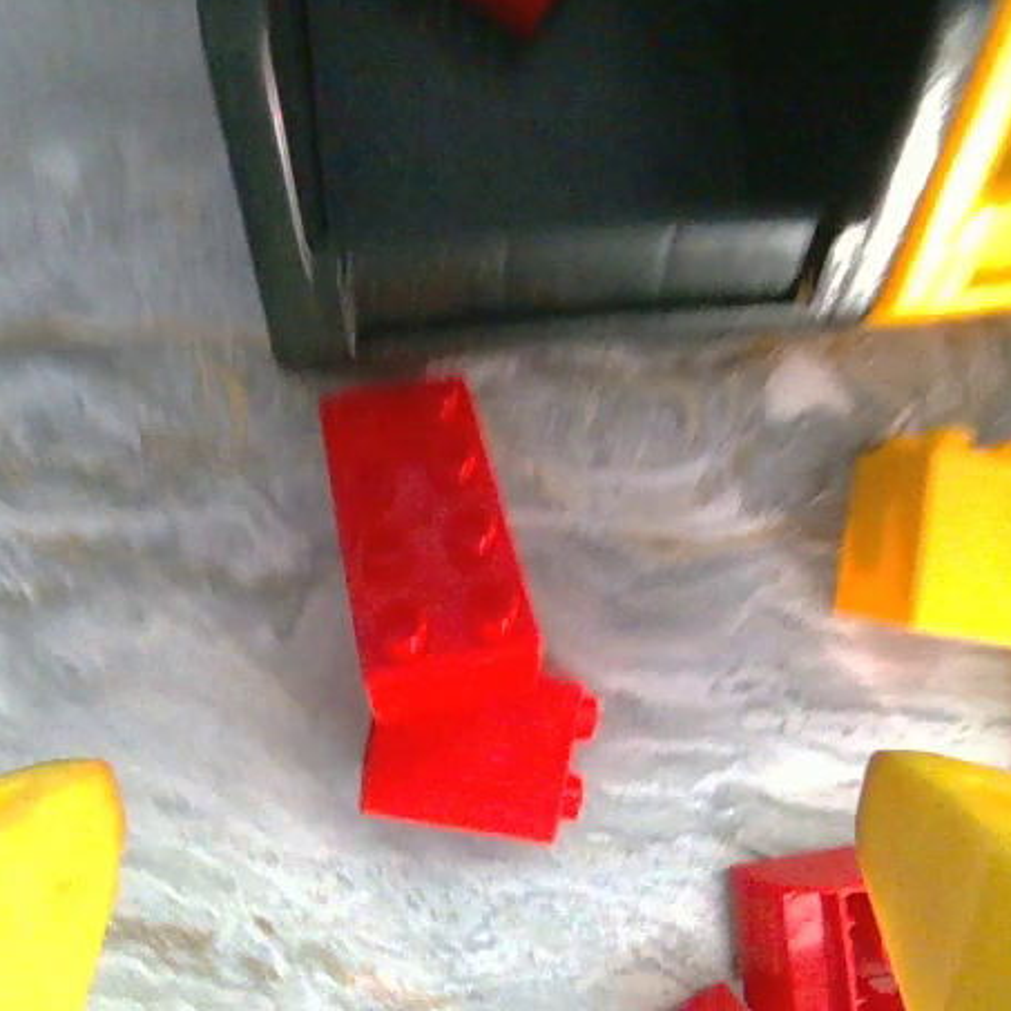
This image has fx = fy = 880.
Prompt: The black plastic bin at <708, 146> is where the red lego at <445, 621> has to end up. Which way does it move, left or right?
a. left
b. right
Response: b

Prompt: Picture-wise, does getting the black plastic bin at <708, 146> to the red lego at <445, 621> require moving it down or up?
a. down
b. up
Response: a

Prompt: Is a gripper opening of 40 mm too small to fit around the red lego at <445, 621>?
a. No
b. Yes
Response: a

